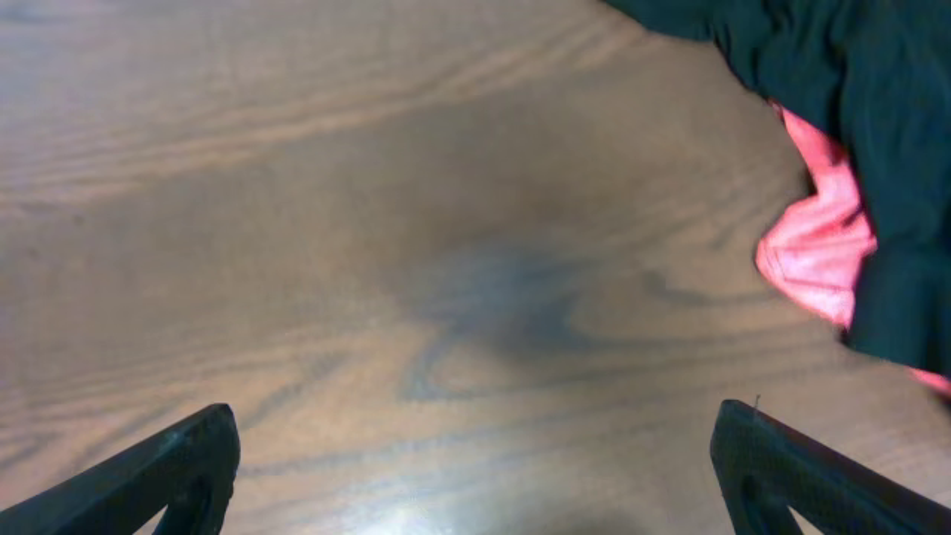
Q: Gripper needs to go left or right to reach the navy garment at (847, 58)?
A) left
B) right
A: B
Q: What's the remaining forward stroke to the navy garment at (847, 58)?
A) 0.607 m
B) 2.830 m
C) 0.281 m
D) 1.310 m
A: C
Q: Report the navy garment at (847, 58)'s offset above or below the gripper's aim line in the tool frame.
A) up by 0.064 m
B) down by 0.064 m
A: A
